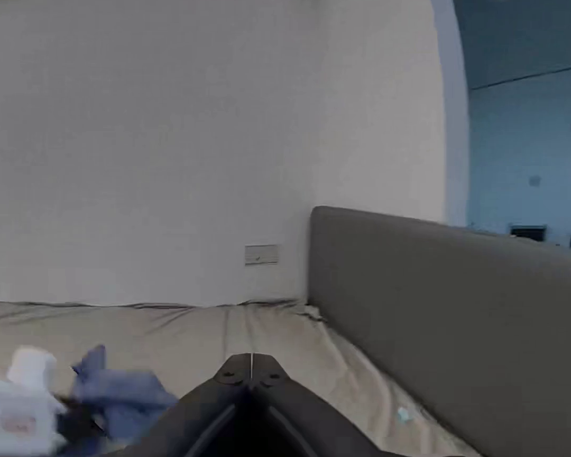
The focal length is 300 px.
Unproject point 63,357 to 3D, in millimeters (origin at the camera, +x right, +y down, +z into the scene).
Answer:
(-768, 459, 794)

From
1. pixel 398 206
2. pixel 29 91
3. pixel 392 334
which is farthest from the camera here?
pixel 29 91

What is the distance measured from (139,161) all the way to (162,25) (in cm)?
70.9

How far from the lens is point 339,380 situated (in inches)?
34.84

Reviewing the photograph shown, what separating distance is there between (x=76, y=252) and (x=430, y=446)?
154.4cm

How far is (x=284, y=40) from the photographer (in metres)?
1.43

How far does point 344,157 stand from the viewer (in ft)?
3.83

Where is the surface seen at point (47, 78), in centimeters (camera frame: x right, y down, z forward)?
(-110.9, -73.5, 100.7)

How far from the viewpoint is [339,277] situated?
1084mm

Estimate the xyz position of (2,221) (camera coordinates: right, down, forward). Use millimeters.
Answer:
(-1350, -41, 1007)

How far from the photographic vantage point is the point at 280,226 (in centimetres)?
155.2

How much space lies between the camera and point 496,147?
256.0 centimetres

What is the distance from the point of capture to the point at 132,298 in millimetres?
1311

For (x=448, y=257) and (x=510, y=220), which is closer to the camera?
(x=448, y=257)

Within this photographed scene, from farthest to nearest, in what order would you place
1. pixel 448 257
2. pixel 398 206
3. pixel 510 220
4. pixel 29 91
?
pixel 510 220 → pixel 29 91 → pixel 398 206 → pixel 448 257

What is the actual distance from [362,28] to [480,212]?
8.591 feet

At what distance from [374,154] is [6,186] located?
5.312ft

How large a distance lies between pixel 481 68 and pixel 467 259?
3.08 m

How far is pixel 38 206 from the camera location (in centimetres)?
108.0

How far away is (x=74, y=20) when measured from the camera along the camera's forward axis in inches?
39.48

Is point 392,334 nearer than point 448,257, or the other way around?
point 448,257

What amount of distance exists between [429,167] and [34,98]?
165.2 centimetres

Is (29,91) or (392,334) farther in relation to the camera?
(29,91)
